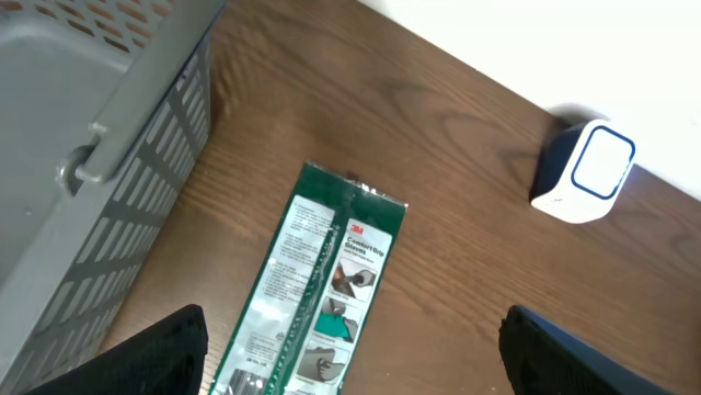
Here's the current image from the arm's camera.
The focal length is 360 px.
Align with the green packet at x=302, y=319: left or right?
Left.
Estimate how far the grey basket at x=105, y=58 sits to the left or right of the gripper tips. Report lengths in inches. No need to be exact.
Left 10 inches.
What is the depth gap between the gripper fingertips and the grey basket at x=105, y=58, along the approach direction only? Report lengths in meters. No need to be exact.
0.33 meters.
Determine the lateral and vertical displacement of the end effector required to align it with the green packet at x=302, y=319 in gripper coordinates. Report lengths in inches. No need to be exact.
Left 2 inches, down 9 inches.
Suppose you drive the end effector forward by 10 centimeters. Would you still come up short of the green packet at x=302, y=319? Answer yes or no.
Yes.
